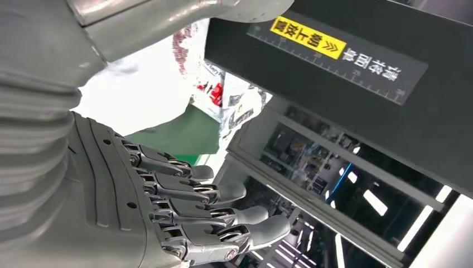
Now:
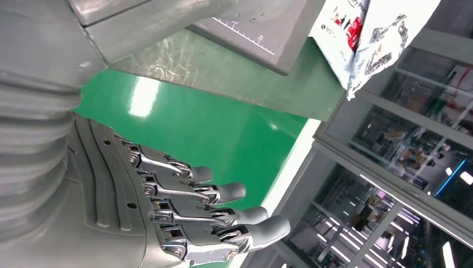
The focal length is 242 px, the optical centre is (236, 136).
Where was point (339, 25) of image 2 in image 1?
[202, 90]
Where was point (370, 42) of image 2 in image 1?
[228, 105]
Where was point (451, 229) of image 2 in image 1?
[335, 225]
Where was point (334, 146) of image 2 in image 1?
[246, 158]
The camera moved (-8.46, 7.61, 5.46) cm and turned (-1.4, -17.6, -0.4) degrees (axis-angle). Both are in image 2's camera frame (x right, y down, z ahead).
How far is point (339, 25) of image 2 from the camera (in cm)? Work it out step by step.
Match in image 1: (202, 90)
Lens distortion: small
With the camera's turn undone = (202, 90) rotated by (1.4, 17.6, 0.4) degrees = (277, 84)
Parallax in x = 277 - 339 = -62 px
Pixels from centre = 277 - 236 = 41 px
Depth = (focal length · move right - pixels from centre · move ahead) / parallax = (242 · (-8.46) - 41 · 5.46) / (-62) = (-2047.32 - 223.86) / (-62) = -2271.18 / (-62) = 36.6 cm
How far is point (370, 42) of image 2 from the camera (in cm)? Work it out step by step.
Match in image 1: (228, 105)
Lens distortion: small
With the camera's turn undone = (228, 105) rotated by (1.4, 17.6, 0.4) degrees = (304, 98)
Parallax in x = 304 - 370 = -66 px
Pixels from centre = 304 - 236 = 68 px
Depth = (focal length · move right - pixels from centre · move ahead) / parallax = (242 · (-8.46) - 68 · 5.46) / (-66) = (-2047.32 - 371.28) / (-66) = -2418.6 / (-66) = 36.6 cm
